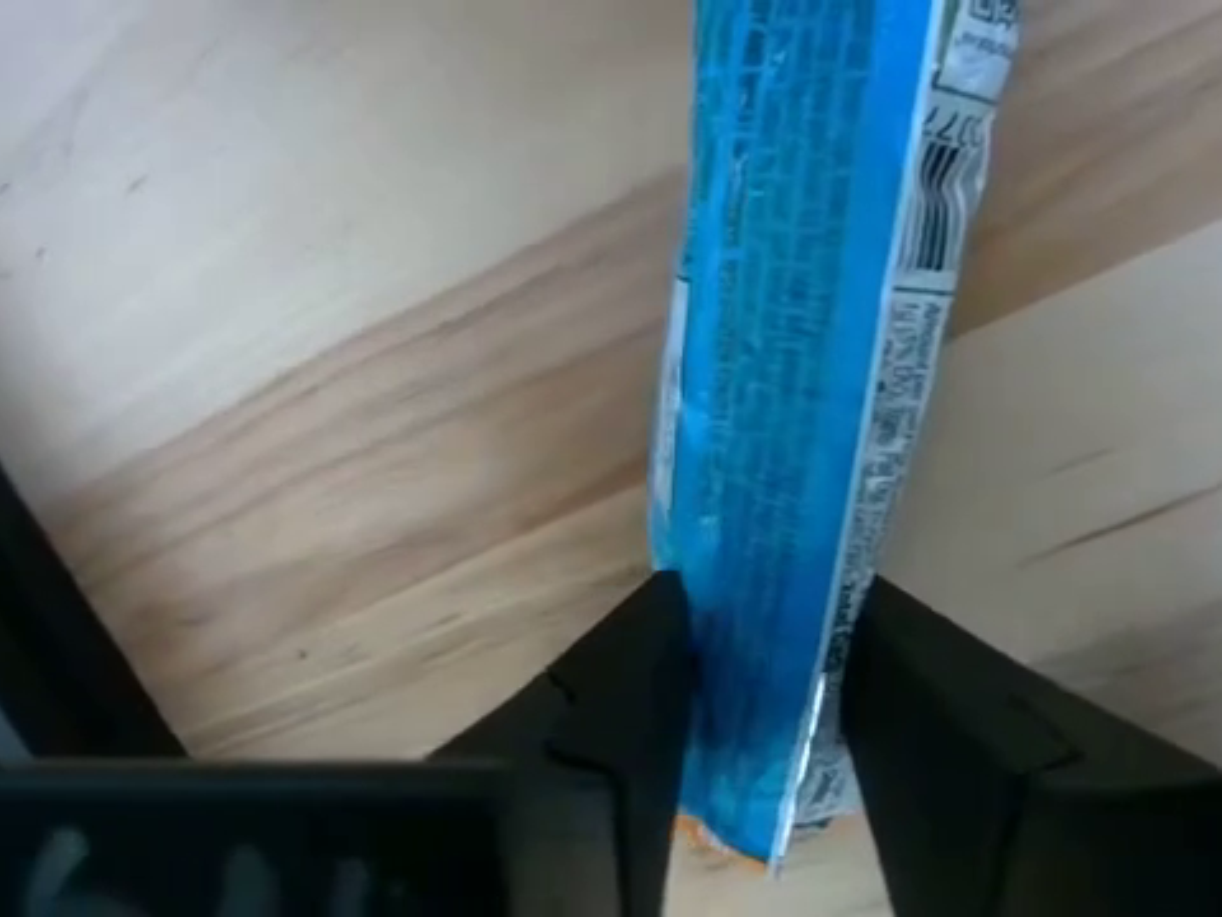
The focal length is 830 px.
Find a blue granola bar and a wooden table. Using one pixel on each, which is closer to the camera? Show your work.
Blue granola bar: at (803, 383), depth ≈ 8.3 cm
Wooden table: at (230, 304), depth ≈ 11.7 cm
Comparison: 8.3 < 11.7
Closer: blue granola bar
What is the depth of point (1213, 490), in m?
0.101
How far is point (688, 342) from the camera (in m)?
0.090
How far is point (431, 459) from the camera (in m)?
0.118
